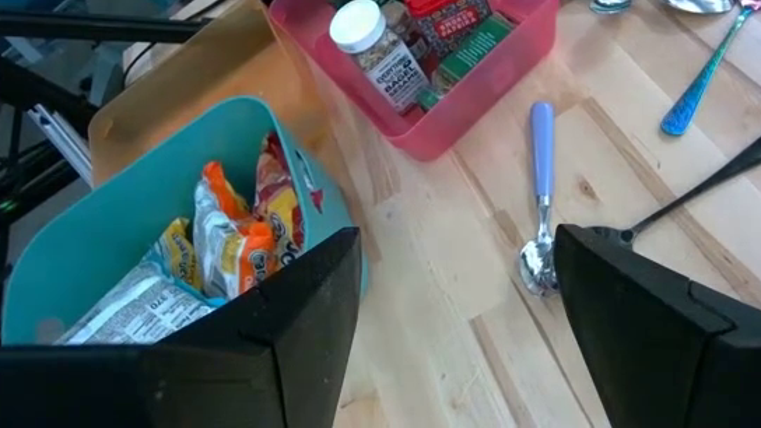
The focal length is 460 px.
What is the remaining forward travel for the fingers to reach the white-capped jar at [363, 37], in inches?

Roughly 10.5 in ahead of the tips.

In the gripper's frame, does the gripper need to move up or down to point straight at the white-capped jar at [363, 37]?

You'd move up.

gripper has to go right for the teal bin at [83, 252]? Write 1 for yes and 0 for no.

0

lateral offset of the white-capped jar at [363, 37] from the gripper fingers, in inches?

Estimate: 2.2 in to the left.

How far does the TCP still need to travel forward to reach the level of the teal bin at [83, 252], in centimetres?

Estimated 25.9 cm.

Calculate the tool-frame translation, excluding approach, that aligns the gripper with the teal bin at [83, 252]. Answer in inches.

Move 12.5 in to the left and 6.0 in down.

